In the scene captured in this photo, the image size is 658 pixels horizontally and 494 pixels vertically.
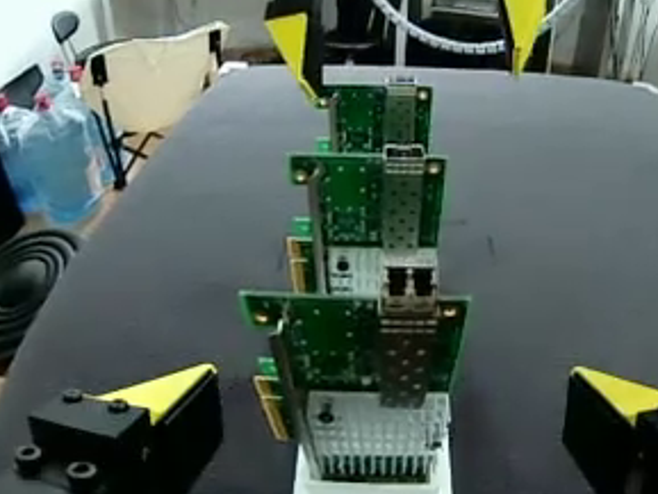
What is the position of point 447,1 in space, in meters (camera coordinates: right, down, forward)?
(0.642, -1.379, 2.376)

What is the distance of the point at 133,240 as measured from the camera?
1.296 ft

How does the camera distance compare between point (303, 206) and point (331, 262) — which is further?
point (303, 206)

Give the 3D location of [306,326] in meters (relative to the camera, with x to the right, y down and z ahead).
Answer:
(-0.007, 0.024, 0.142)

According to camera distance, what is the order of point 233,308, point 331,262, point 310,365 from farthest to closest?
point 233,308
point 331,262
point 310,365

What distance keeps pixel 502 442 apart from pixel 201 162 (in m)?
0.392

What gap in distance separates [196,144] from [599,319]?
43.9 cm

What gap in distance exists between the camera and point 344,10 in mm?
2288

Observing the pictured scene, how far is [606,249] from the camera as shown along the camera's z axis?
1.149ft

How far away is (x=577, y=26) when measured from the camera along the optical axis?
7.982 ft

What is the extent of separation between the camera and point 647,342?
10.81 inches

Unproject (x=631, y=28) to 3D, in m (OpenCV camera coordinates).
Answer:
(1.643, -1.184, 2.041)

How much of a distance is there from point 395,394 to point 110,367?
0.227 meters

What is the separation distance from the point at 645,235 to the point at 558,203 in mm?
88

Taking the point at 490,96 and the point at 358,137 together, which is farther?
the point at 490,96

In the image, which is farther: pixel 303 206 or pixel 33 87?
pixel 33 87

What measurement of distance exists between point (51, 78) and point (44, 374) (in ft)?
6.755

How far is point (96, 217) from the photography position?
5.676ft

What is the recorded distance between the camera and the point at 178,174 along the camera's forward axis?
0.474 meters

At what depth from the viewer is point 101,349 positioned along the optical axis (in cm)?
30.4

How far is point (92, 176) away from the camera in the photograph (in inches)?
66.83

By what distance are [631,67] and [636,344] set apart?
8.399ft

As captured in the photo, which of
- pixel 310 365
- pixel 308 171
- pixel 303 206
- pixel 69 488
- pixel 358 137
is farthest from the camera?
pixel 303 206
